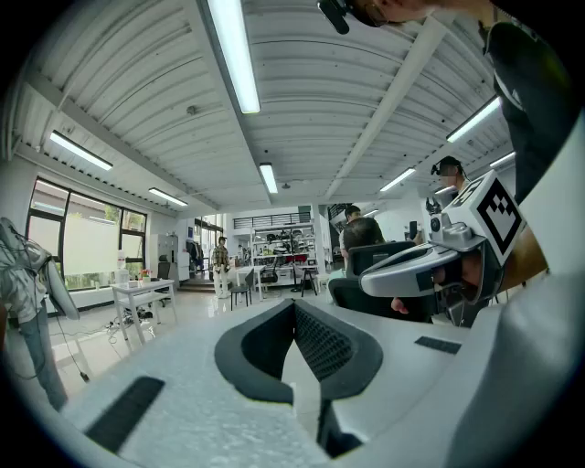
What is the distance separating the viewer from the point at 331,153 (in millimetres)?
2457

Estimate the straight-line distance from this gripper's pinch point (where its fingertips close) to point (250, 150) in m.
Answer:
2.464

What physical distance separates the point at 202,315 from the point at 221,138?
315.6cm

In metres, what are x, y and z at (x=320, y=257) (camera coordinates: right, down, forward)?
(0.884, 0.809, 4.229)

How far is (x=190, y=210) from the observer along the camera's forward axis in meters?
4.414

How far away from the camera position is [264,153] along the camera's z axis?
7.590 ft

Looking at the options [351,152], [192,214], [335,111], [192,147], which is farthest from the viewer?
[192,214]

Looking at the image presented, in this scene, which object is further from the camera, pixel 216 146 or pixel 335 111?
pixel 216 146

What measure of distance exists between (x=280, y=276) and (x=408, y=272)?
408.7cm

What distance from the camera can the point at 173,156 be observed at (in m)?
1.856

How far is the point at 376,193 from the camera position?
459.8cm

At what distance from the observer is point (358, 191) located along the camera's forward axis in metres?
4.470

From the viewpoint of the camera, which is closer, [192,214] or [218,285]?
[218,285]

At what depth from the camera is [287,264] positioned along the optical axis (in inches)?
160.98

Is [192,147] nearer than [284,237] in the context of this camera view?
Yes

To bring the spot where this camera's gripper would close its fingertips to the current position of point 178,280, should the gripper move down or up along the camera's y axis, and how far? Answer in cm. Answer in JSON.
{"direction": "down", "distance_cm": 166.8}

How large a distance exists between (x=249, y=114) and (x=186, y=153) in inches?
53.68

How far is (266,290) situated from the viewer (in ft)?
12.330

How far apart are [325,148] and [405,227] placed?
4.402m

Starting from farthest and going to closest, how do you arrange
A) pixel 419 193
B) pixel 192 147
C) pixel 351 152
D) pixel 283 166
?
1. pixel 419 193
2. pixel 283 166
3. pixel 351 152
4. pixel 192 147

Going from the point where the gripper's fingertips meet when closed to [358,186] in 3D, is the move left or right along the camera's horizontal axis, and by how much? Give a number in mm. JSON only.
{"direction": "right", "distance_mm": 2137}

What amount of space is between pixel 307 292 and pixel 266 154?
132.22 inches

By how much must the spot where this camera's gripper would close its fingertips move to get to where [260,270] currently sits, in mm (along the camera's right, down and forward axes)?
(-764, 888, 3143)

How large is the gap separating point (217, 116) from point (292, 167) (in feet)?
5.981

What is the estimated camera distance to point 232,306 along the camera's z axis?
2.538 meters

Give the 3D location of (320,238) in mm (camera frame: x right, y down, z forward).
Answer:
(894, 210, 4310)

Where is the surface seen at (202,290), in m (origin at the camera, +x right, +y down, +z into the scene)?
(-2.839, 1.867, 3.750)
